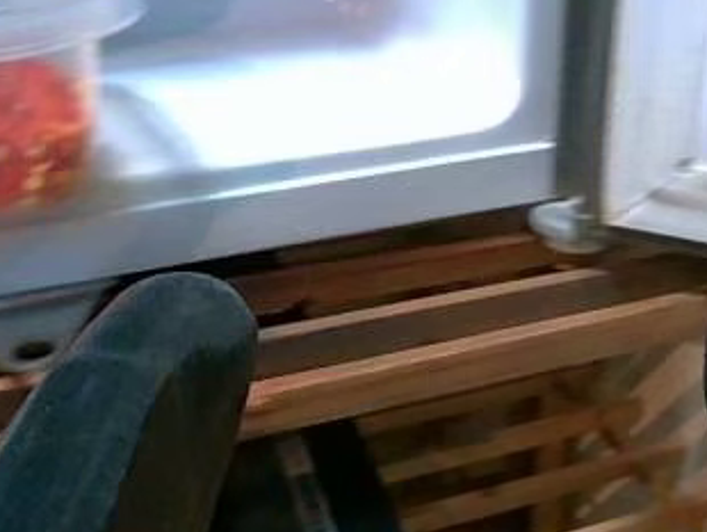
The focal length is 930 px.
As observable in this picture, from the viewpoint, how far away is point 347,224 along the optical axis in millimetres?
334

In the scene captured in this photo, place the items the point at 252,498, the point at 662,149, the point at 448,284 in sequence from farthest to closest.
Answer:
1. the point at 252,498
2. the point at 448,284
3. the point at 662,149

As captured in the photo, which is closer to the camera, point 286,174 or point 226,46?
point 286,174

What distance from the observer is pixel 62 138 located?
0.27 m

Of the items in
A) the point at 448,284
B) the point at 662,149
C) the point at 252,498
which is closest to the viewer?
the point at 662,149

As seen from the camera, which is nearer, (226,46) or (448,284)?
(448,284)

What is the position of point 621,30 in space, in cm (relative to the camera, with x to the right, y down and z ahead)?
(8.2, -7.2, 27.3)

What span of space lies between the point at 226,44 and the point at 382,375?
0.23 meters

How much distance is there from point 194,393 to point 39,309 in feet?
0.76

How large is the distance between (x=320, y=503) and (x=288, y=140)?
0.623ft

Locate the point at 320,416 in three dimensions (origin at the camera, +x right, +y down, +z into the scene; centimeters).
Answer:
(-1.0, 4.6, 28.2)

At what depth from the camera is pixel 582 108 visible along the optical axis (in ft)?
1.00

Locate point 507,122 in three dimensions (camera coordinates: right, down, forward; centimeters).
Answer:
(5.7, -5.3, 33.6)

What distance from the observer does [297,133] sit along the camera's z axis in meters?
0.34

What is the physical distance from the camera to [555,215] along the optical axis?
0.33 metres

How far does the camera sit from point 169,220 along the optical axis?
313mm

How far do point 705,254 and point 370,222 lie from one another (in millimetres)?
118

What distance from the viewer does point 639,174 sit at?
0.28 metres

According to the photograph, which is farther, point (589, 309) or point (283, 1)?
point (283, 1)

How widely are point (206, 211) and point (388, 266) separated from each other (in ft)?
0.24

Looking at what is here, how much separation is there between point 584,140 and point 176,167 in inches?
5.48

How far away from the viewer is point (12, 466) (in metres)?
0.06

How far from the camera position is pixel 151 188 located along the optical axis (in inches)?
12.23
